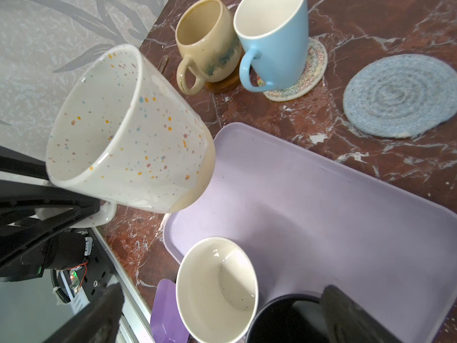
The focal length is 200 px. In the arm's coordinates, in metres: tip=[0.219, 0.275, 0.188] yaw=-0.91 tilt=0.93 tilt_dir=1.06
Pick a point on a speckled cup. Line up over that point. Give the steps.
Speckled cup: pixel (126, 132)
Spot straight below the gripper: (285, 273)
Gap right in the picture ~ -0.028 m
Gap up in the picture ~ 0.068 m
Picture right, in the arm's axes = (cos(yaw), sin(yaw)) = (cos(-0.91), sin(-0.91)) = (0.614, -0.790)
Picture up, in the arm's axes = (-sin(yaw), cos(yaw)) = (0.790, 0.614)
Move = gap right * picture right + gap up * picture up = -0.028 * (0.614, -0.790) + 0.068 * (0.790, 0.614) = (0.037, 0.064) m
Goal = tip + move = (0.219, 0.275) + (0.037, 0.064) = (0.256, 0.339) m
Distance to move = sqrt(0.037**2 + 0.064**2) = 0.074 m
Lined up before the move (within 0.02 m)? 0.074 >= 0.02, so no
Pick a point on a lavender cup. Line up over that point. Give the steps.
Lavender cup: pixel (216, 289)
Spot straight below the gripper: (285, 273)
Gap right in the picture ~ -0.085 m
Gap up in the picture ~ -0.018 m
Picture right, in the arm's axes = (cos(yaw), sin(yaw)) = (cos(-0.91), sin(-0.91)) = (0.614, -0.790)
Picture up, in the arm's axes = (-sin(yaw), cos(yaw)) = (0.790, 0.614)
Move = gap right * picture right + gap up * picture up = -0.085 * (0.614, -0.790) + (-0.018) * (0.790, 0.614) = (-0.066, 0.056) m
Goal = tip + move = (0.219, 0.275) + (-0.066, 0.056) = (0.153, 0.331) m
Distance to move = sqrt((-0.066)**2 + 0.056**2) = 0.087 m
Lined up before the move (within 0.02 m)? 0.087 >= 0.02, so no
